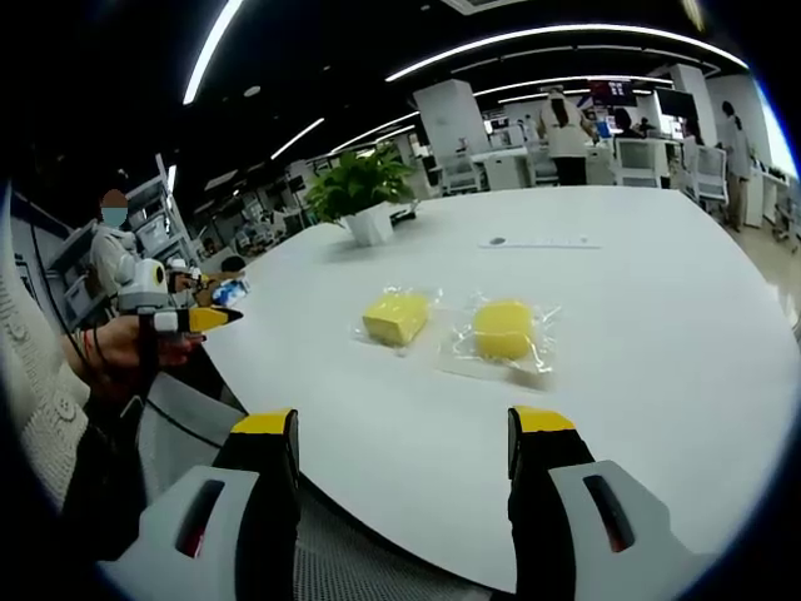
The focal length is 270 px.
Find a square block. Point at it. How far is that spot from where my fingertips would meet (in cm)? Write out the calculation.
Where the fingertips would meet: at (424, 404), depth: about 12.8 cm
Square block: at (396, 318), depth: about 39.1 cm
Forward = object depth - fingertip depth = 39.1 - 12.8 = 26.3 cm
Right of the fingertips: about -2.0 cm
Down from the fingertips: about -2.3 cm
Straight-line distance = sqrt(forward^2 + right^2 + down^2) = sqrt(26.3^2 + (-2.0)^2 + (-2.3)^2) = 26.5 cm
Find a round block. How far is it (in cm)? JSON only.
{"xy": [503, 331], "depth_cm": 29.5}
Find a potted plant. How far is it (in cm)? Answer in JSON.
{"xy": [361, 198], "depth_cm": 80.3}
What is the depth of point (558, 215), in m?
0.634
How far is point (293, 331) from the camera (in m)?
0.554
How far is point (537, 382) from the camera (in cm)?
25.7
